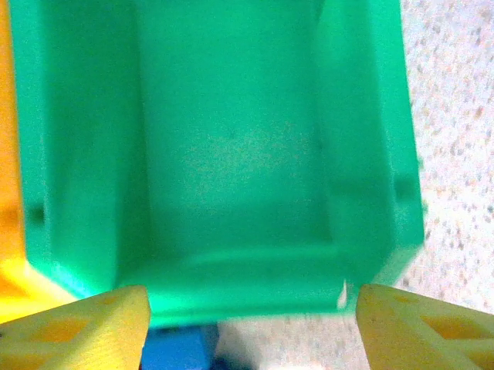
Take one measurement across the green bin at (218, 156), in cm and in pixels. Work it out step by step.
True size ≈ 11.9 cm
Opposite edges: (21, 167), (413, 140)
Apparent size = sqrt((413 - 21)^2 + (167 - 140)^2) = 393 px
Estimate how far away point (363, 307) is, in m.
0.089
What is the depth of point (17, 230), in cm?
9.4
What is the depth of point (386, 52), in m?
0.088
